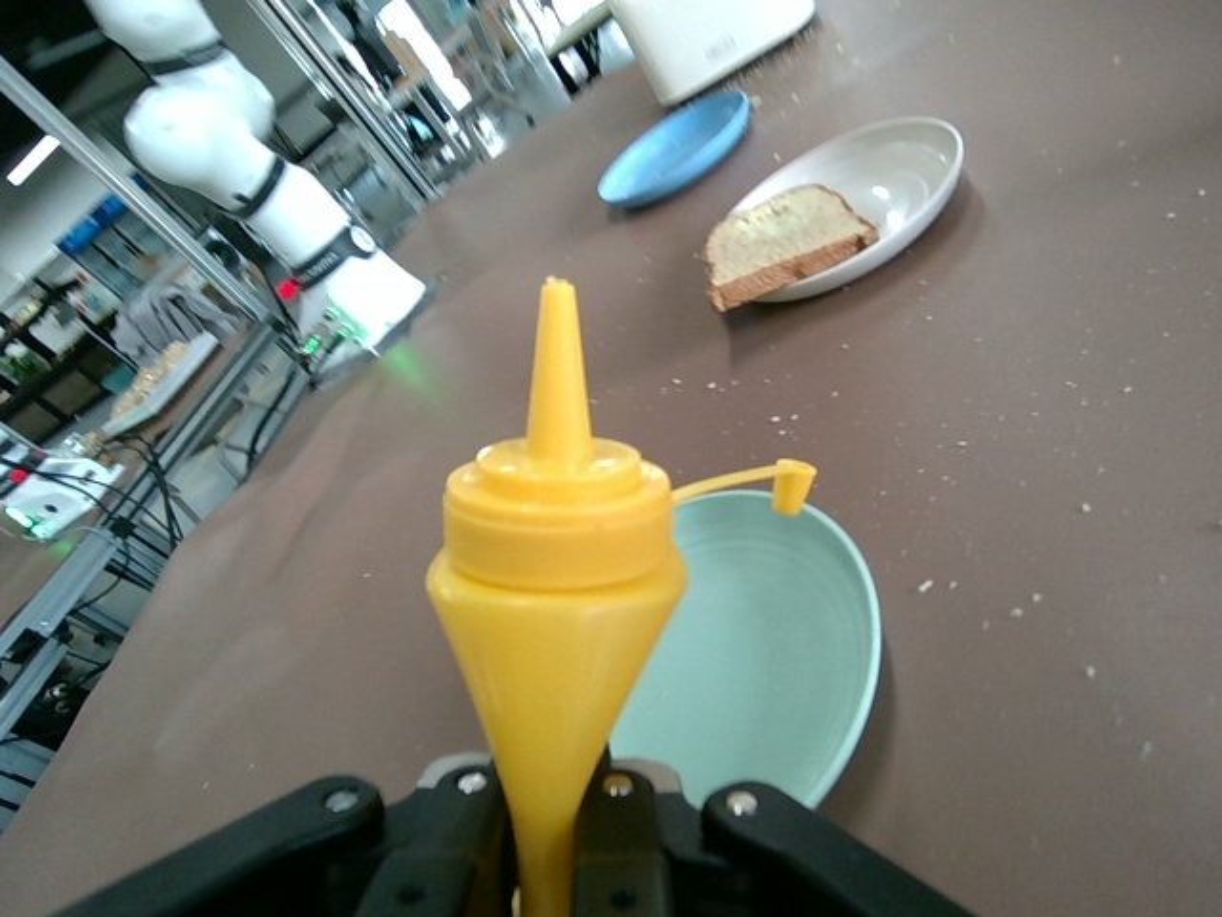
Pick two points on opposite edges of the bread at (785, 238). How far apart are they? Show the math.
True span: about 10.5 cm
Opposite edges: (709, 270), (852, 211)
Span in pixels = sqrt((852 - 709)^2 + (270 - 211)^2) = 155 px
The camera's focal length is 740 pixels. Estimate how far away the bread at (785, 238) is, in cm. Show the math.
Distance from the camera = focal length * true span / span in pixels = 740 * 10.5 / 155 = 50.1 cm
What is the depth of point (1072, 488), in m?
0.31
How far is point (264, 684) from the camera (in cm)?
58.8
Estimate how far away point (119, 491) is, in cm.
148.0
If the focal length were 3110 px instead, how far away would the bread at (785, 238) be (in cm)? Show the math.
Distance from the camera = focal length * true span / span in pixels = 3110 * 10.5 / 155 = 210.7 cm
